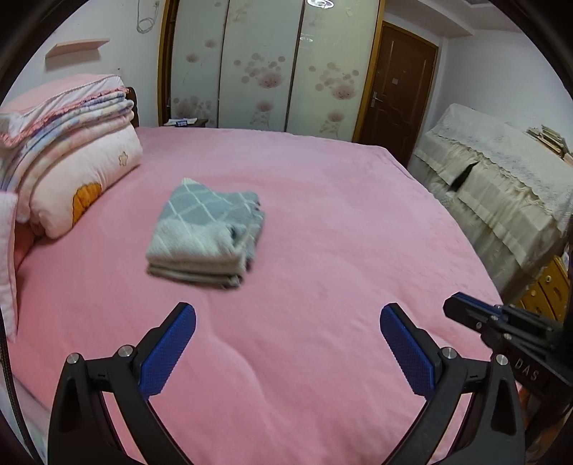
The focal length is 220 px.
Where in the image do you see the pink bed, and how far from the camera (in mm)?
(322, 250), 587 mm

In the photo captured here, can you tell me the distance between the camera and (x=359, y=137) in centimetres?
209.3

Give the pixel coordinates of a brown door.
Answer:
(397,86)

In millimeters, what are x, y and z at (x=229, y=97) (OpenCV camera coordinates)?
(-571, -1490, 1842)

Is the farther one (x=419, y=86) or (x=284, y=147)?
(x=419, y=86)

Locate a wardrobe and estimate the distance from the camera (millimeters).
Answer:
[272,64], 1604 millimeters

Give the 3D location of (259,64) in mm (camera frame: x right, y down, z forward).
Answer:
(-247, -1722, 1607)

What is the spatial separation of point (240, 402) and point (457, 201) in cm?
165.5

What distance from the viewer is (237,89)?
1.789 m

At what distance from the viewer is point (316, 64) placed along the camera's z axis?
1.575 meters

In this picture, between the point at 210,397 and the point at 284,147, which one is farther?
the point at 284,147

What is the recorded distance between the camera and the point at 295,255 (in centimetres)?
56.2

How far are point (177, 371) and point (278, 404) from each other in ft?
0.609

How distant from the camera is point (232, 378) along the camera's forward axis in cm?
31.8

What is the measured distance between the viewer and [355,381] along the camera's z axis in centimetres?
32.9

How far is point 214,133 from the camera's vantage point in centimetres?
138.8

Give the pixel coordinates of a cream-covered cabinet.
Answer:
(501, 186)

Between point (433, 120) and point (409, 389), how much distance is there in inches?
127.13

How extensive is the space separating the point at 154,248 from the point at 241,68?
6.859ft

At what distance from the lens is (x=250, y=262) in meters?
0.535

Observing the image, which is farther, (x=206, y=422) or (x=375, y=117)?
(x=375, y=117)
